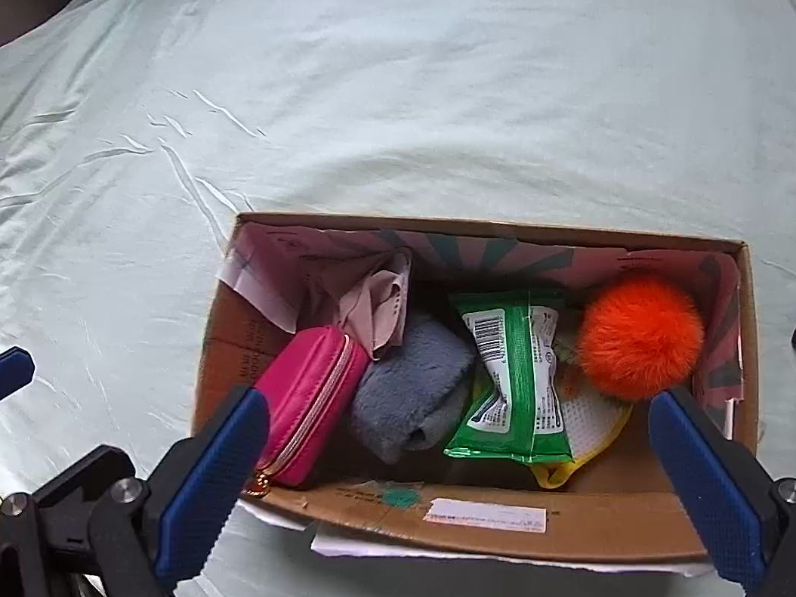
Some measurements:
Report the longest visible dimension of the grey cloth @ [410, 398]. around 8.8 cm
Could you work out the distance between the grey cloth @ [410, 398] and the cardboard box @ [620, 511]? around 13.9 cm
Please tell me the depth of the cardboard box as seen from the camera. around 22.5 cm
